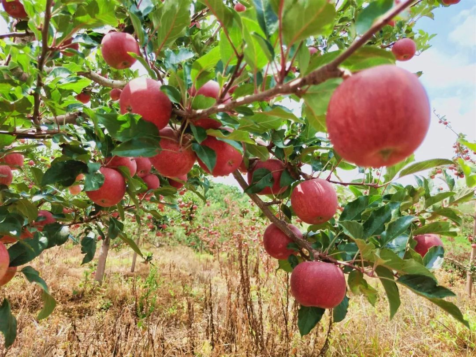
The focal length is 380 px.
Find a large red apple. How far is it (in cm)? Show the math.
Pixel: (378, 116)
Edge pixels: (335, 150), (419, 83)
Span in the image = sqrt((419 - 335)**2 + (150 - 83)**2) = 107 px
Real span ~ 8.2 cm
Distance = focal length * real span / span in the image = 380 * 8.2 / 107 = 29.1 cm
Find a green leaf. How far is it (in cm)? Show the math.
Pixel: (424, 286)
Edge pixels: (399, 277), (455, 295)
Span in the image = sqrt((455 - 399)**2 + (295 - 277)**2) = 59 px
Real span ~ 7.7 cm
Distance = focal length * real span / span in the image = 380 * 7.7 / 59 = 49.6 cm
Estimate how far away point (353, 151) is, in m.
0.30
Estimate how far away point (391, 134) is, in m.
0.28
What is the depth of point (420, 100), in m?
0.29
